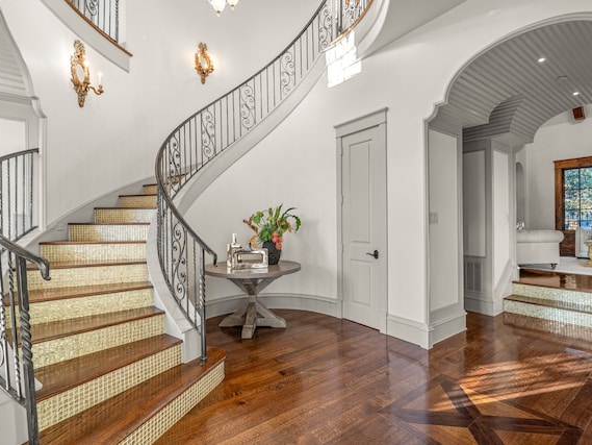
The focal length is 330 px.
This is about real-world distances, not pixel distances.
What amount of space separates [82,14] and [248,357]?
14.8 ft

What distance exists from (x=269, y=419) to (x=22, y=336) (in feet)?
4.76

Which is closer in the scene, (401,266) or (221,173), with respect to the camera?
(401,266)

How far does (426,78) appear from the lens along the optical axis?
3.28 m

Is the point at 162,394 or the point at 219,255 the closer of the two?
the point at 162,394

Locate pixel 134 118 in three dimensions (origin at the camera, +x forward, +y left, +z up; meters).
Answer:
(4.81, 2.35, 1.52)

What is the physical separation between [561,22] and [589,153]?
7.44 metres

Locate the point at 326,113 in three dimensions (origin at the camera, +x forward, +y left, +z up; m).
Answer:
(4.37, -0.40, 1.44)

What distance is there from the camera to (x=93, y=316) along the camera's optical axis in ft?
8.27

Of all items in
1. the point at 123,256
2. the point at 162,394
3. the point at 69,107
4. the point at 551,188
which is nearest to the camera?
the point at 162,394

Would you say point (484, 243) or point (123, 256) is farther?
point (484, 243)

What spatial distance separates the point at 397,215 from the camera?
140 inches

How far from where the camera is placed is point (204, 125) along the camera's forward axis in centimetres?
565

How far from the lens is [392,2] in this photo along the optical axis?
2913mm

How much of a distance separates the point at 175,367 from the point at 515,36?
12.3 feet

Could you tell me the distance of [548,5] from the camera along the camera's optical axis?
2.52m

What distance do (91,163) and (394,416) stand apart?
4.38 metres

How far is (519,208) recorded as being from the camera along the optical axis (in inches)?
355

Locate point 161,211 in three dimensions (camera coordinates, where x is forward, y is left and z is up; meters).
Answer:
(2.85, 1.16, 0.10)

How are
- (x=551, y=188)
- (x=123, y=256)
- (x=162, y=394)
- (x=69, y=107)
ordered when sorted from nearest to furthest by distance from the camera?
(x=162, y=394), (x=123, y=256), (x=69, y=107), (x=551, y=188)

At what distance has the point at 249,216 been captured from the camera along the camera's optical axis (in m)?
4.67

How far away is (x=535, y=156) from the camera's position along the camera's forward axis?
29.2 feet

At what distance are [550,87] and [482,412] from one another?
140 inches
